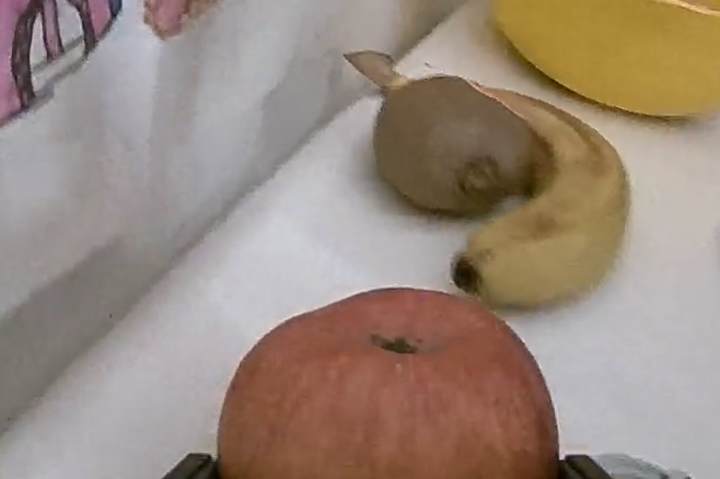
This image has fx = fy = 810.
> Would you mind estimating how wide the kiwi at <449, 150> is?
2.4 inches.
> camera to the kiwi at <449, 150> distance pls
10.8 inches.
